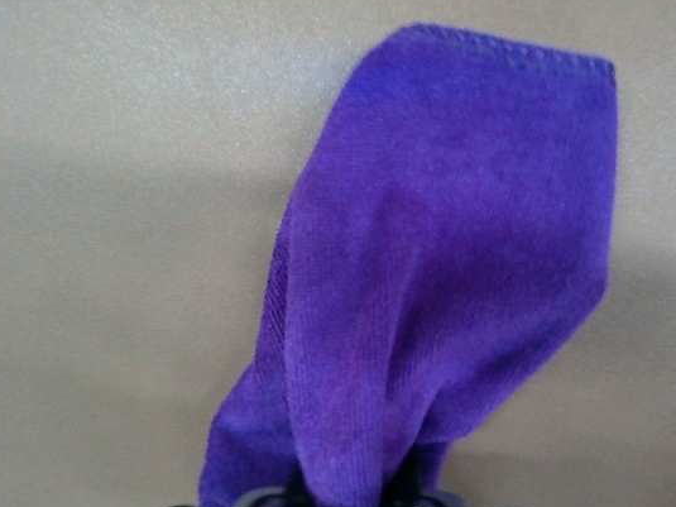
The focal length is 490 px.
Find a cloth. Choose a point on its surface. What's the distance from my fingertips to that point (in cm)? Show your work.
Where the fingertips would meet: at (363, 470), depth ~ 16.4 cm
Cloth: at (441, 245), depth ~ 12.7 cm
Forward = object depth - fingertip depth = 12.7 - 16.4 = -3.7 cm
Right of the fingertips ~ 2.3 cm
Down from the fingertips ~ -7.2 cm
Distance = sqrt(forward**2 + right**2 + down**2) = sqrt((-3.7)**2 + 2.3**2 + (-7.2)**2) = 8.4 cm
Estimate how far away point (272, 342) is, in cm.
13.7
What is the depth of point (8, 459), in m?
0.165
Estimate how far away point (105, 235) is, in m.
0.146
